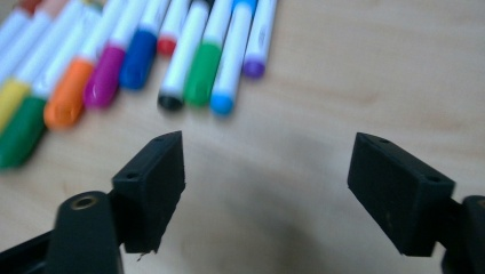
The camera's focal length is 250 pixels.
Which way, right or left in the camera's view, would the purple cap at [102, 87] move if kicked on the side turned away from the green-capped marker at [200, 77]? right
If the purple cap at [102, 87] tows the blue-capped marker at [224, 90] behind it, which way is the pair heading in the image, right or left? left
